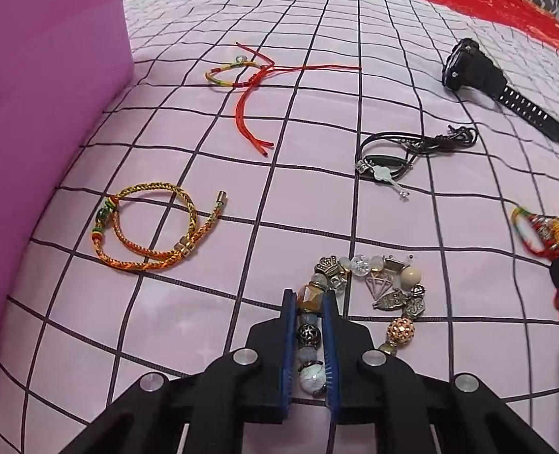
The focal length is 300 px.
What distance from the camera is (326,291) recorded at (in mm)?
122

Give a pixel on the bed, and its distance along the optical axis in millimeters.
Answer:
(408, 57), 250 millimeters

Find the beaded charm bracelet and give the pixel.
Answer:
[373, 288]

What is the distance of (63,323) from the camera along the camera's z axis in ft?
0.38

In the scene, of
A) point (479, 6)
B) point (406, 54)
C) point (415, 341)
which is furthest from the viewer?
point (479, 6)

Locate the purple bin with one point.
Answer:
(14, 141)

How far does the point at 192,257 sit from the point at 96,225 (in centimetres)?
5.9

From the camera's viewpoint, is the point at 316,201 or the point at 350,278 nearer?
the point at 350,278

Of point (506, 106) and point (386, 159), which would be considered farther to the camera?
point (506, 106)

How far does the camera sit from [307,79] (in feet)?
0.70

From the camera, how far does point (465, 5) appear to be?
482mm

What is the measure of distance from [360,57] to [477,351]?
0.832 ft

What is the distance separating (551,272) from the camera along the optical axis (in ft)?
0.39

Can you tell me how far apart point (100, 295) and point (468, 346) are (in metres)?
0.17

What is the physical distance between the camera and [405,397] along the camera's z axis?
59mm

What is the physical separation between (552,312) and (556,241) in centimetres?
5.0

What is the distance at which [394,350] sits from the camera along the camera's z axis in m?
0.11

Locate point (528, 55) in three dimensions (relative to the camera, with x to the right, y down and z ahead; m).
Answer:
(0.419, -0.300, 0.321)

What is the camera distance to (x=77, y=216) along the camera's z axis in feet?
0.48

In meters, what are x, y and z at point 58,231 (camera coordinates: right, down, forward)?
(-0.129, 0.003, 0.142)
